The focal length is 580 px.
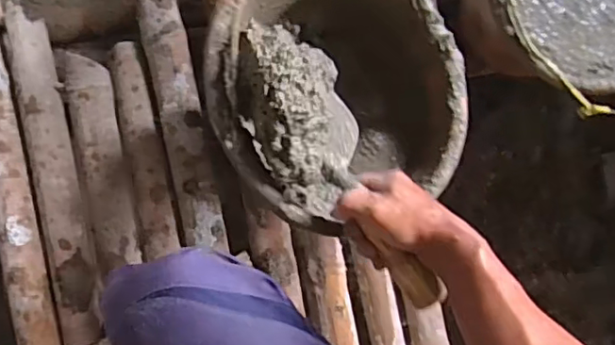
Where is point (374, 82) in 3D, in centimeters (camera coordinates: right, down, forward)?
(7.7, -10.3, 66.6)

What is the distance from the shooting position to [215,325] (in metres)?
0.46

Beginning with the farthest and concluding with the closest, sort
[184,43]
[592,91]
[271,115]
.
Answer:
[184,43] → [592,91] → [271,115]

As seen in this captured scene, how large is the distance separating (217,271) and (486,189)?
90.92 inches

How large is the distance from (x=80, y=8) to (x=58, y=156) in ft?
0.72

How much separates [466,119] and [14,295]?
0.57m

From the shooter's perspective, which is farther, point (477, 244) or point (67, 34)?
point (67, 34)

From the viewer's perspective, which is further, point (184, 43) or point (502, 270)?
point (184, 43)

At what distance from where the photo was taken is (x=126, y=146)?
0.76m

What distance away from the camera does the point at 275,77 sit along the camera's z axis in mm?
513

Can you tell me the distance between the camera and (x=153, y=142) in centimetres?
76.1

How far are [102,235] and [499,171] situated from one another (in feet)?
7.09

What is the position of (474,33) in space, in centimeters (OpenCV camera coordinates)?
(24.8, -20.6, 86.6)

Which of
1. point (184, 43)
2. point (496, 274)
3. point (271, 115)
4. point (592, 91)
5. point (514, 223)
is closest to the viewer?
point (496, 274)

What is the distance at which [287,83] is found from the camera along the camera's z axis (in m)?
0.52

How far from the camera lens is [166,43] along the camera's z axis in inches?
29.26

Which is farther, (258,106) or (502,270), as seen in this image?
(258,106)

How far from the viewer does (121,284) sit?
0.48m

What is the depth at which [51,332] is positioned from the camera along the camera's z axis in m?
0.72

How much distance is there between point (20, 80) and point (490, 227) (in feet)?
7.53

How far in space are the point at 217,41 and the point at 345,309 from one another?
389 millimetres

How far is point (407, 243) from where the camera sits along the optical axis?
1.603ft

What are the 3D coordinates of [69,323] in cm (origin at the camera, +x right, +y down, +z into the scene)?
(-29.5, 18.8, 72.4)
